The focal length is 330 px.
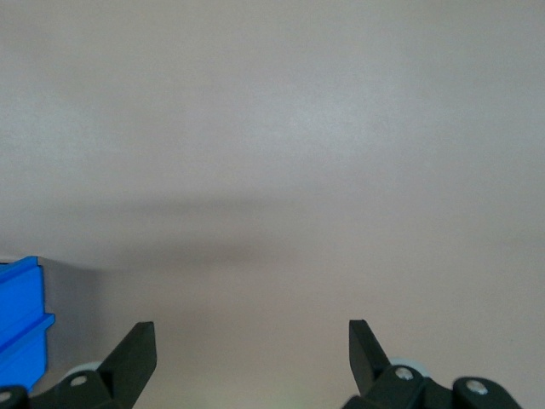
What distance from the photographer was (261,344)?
662mm

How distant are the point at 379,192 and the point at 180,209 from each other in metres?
0.375

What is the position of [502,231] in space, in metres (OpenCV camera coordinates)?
(0.439, 0.049, 0.629)

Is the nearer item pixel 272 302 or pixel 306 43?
pixel 306 43

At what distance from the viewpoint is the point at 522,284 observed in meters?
0.644

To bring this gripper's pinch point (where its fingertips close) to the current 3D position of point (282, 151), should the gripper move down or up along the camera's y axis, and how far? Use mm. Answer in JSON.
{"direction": "up", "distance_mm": 160}

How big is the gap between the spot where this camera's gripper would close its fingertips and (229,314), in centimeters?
51.8

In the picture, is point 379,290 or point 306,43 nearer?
point 306,43

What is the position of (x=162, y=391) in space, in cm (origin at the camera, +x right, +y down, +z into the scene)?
(-23.3, 38.4, 67.6)

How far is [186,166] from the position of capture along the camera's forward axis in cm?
60.8

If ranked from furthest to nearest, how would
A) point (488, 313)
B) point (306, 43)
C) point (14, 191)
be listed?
1. point (488, 313)
2. point (14, 191)
3. point (306, 43)

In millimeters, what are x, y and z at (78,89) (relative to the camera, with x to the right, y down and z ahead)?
(-352, -208, 586)

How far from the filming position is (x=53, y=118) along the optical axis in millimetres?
593

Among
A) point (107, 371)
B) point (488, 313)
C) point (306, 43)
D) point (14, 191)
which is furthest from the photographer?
point (488, 313)

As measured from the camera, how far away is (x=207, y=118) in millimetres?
595

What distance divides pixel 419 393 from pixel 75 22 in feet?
2.356

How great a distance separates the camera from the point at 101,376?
113 mm

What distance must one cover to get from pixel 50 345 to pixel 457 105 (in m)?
0.914

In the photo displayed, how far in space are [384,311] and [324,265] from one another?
0.507 ft

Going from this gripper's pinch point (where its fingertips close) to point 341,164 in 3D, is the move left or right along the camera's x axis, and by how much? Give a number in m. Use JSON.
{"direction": "right", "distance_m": 0.135}

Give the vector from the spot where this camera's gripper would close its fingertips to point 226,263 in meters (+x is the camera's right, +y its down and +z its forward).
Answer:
(-0.083, 0.052, 0.472)

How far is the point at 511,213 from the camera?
623mm

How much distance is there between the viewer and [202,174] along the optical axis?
0.610 m

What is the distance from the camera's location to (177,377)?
672mm

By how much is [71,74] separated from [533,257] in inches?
36.70

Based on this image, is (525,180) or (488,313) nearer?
(525,180)

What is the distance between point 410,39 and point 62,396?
0.665 meters
